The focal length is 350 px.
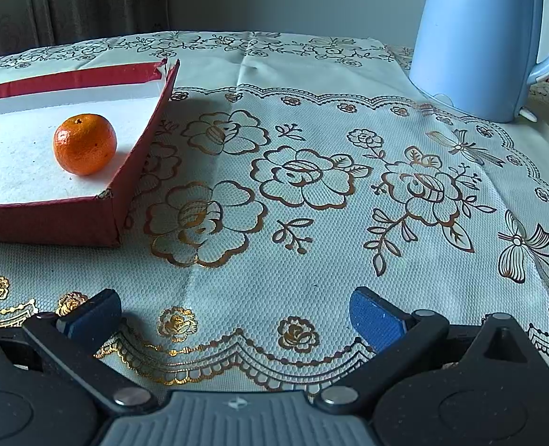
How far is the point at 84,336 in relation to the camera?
0.092 meters

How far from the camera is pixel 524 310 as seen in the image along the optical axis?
0.519 ft

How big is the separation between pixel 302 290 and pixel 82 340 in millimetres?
102

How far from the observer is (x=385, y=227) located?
19.9 cm

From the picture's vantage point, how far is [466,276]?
17.6 centimetres

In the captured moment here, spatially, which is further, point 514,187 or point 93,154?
point 514,187

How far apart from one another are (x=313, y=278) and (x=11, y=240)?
0.166 meters

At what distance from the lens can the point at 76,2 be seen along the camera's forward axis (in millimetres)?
717

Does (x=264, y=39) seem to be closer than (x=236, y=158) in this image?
No

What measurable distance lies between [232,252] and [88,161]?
0.111m

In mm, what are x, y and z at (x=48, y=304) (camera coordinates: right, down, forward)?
(-108, 41, 143)

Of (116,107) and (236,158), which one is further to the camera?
(116,107)

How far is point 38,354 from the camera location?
2.86 inches

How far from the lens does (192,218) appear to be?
0.193m

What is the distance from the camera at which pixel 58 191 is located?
200 millimetres

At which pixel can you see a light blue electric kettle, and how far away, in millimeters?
(481,21), 278 millimeters

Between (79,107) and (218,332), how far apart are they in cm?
25.7

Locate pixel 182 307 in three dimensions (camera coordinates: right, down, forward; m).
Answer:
(-0.041, 0.038, 0.153)
